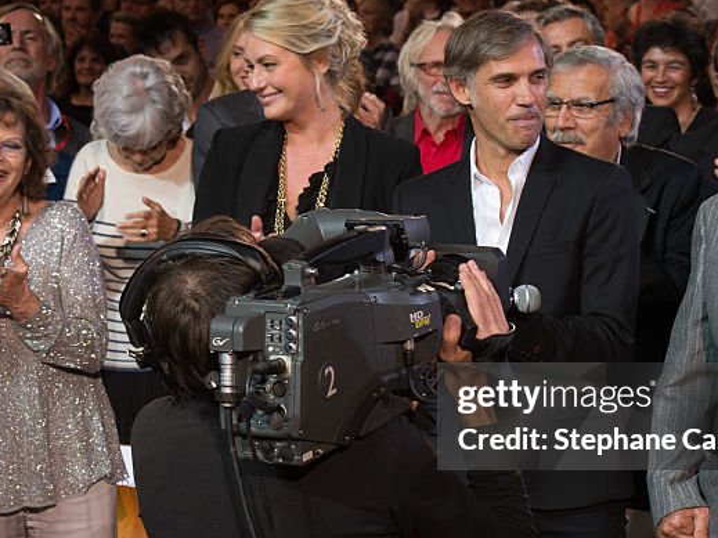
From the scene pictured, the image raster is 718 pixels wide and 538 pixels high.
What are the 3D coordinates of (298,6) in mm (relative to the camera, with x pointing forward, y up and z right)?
(4021, 625, -145)

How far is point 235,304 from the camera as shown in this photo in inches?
92.6

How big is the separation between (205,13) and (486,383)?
600 centimetres

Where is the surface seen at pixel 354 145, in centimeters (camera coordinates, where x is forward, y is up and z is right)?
(409, 30, -1)

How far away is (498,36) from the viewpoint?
12.0 feet

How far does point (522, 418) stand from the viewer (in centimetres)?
352

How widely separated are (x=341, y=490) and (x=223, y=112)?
2.94 metres

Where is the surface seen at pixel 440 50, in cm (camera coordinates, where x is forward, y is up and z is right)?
(540, 70, 26)

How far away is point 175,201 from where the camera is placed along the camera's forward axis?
5.10m

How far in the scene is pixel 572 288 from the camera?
11.8 feet

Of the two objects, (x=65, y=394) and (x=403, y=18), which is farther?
(x=403, y=18)

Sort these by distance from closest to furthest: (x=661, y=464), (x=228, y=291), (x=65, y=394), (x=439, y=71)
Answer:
(x=228, y=291) → (x=661, y=464) → (x=65, y=394) → (x=439, y=71)

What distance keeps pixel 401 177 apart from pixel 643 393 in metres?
0.79

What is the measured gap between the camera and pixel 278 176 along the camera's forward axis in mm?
4108

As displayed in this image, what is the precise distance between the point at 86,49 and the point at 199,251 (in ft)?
15.3

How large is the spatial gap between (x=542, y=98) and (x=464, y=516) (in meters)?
1.33

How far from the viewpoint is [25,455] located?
3985 millimetres

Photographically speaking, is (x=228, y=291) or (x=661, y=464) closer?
(x=228, y=291)

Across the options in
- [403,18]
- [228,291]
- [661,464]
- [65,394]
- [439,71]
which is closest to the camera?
[228,291]

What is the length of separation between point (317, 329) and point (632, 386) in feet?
4.90

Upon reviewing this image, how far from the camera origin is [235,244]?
249 centimetres

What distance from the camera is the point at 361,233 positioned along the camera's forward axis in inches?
107
